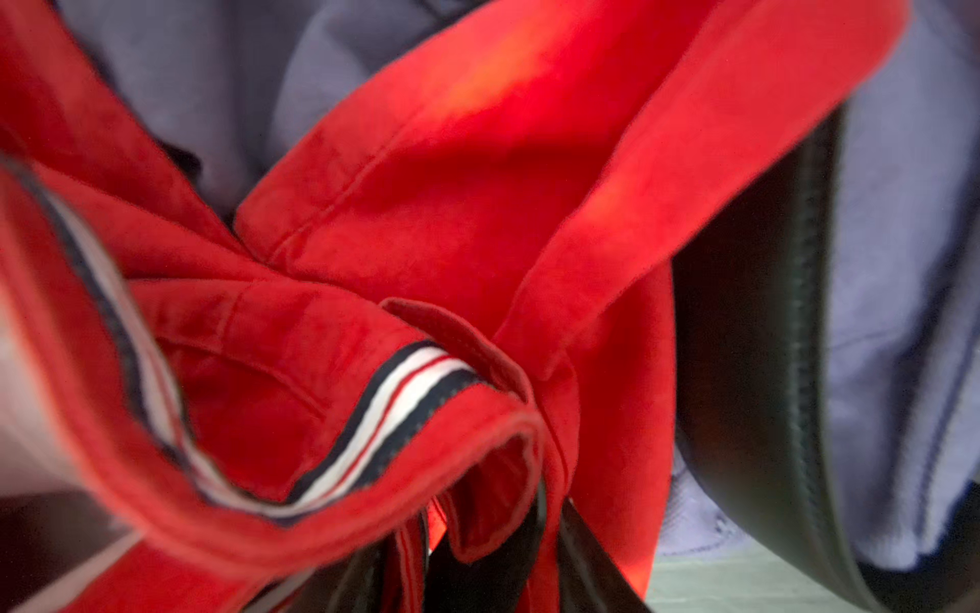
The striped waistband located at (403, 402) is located 3.9 centimetres from the end effector's fingertips.
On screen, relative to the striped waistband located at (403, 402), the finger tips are lower.
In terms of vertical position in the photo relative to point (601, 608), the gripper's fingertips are further up.
